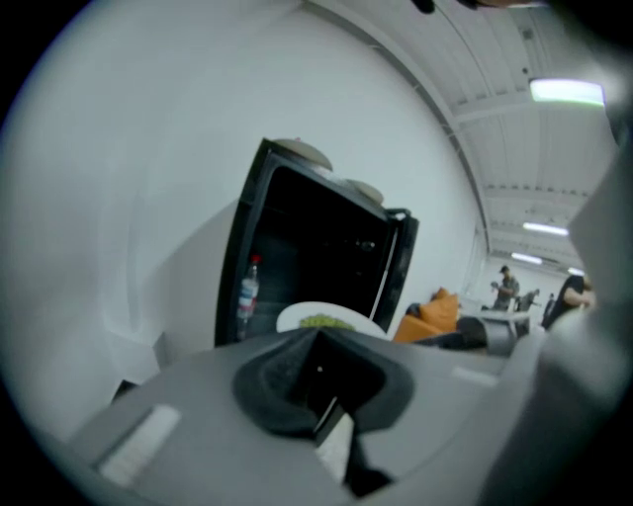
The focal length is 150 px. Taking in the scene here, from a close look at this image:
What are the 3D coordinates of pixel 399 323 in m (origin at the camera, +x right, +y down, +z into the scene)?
(0.714, 0.628, 1.151)

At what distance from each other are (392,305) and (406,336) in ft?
3.565

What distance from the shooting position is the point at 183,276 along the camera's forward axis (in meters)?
0.446

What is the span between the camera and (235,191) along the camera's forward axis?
49.0 centimetres

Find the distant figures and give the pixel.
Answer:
[505,285]

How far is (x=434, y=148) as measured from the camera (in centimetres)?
109.3

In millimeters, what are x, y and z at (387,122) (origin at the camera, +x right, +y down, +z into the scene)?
(468, -889, 765)

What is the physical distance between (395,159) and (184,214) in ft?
3.863

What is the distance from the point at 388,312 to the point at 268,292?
429 millimetres

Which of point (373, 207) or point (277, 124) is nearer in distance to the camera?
point (373, 207)

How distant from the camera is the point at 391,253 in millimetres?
390

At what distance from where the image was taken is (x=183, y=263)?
0.442 m

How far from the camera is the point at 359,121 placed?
0.672m

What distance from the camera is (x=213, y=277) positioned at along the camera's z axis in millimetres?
498

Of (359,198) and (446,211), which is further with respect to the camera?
(446,211)

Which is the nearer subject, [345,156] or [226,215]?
[226,215]

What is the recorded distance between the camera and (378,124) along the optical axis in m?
0.735

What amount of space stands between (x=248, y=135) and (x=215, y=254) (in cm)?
47.9
